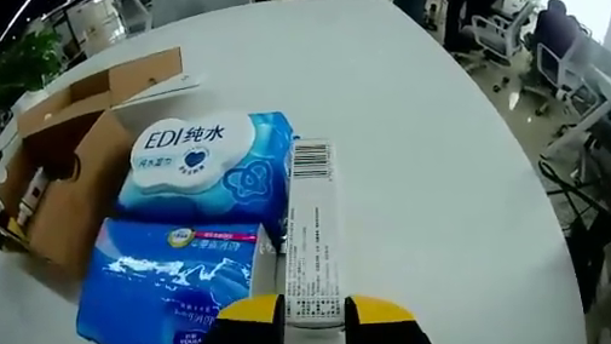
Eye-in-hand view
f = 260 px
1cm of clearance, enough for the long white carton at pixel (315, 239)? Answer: no
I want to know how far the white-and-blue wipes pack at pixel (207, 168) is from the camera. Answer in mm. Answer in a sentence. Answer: The distance between the lens and the white-and-blue wipes pack at pixel (207, 168) is 158mm.
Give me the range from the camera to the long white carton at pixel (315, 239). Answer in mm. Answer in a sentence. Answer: In this image, the depth of the long white carton at pixel (315, 239) is roughly 121mm.
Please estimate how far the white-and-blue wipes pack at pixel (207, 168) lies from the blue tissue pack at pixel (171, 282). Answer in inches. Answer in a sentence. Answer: The 3D distance between the white-and-blue wipes pack at pixel (207, 168) and the blue tissue pack at pixel (171, 282) comes to 3.0in.
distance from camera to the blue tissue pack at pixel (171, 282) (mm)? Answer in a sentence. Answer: From where the picture was taken, the blue tissue pack at pixel (171, 282) is about 115mm away.
